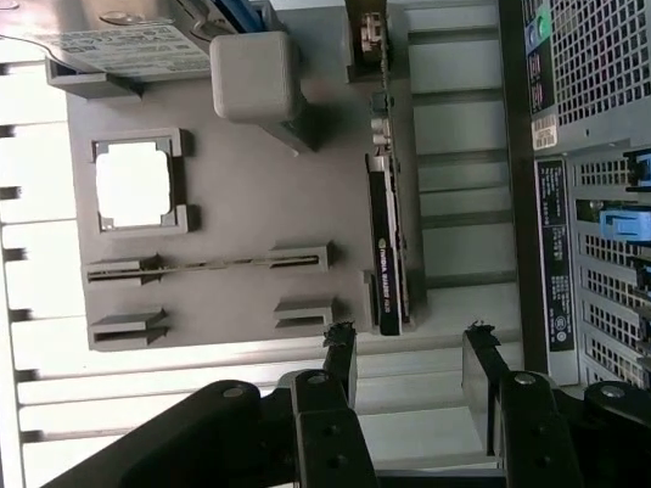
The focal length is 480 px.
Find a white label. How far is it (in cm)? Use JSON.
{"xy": [545, 128], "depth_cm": 27.4}
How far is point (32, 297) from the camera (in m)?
0.311
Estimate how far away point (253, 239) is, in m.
0.303
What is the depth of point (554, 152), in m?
0.267
